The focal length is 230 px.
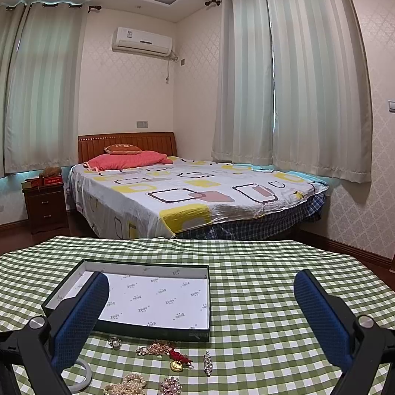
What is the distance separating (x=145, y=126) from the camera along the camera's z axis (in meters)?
2.931

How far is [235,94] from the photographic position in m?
2.080

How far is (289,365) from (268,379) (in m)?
0.045

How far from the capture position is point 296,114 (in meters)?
1.665

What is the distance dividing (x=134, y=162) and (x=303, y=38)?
2.034 meters

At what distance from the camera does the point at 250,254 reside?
67.5cm

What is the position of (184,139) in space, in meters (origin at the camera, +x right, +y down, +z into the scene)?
(-0.170, -0.798, 3.035)

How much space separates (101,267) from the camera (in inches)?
20.70

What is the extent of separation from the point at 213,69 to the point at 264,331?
9.011ft

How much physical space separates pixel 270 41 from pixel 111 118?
2026 millimetres

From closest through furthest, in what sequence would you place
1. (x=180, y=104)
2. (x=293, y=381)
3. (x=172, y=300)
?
(x=293, y=381), (x=172, y=300), (x=180, y=104)

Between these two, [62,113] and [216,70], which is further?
[216,70]

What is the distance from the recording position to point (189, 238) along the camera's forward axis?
2.832 ft

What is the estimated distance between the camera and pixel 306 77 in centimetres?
151.7

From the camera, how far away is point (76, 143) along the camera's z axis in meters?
2.264

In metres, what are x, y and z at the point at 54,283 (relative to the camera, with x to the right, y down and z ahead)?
(-0.358, 0.209, 0.460)

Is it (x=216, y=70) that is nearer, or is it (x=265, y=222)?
(x=265, y=222)
